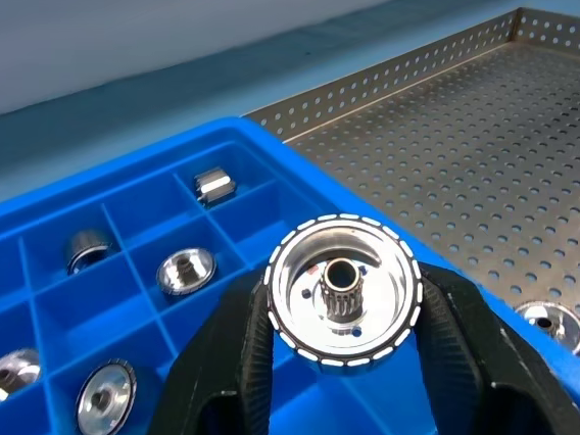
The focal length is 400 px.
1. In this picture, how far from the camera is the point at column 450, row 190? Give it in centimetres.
Roughly 31.2 centimetres
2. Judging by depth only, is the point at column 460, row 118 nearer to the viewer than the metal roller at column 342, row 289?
No
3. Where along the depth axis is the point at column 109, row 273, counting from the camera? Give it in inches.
Roughly 8.7 inches
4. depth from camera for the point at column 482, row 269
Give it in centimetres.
Roughly 25.2 centimetres
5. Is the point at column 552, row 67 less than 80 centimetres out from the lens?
Yes
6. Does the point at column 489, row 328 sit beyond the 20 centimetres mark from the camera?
No
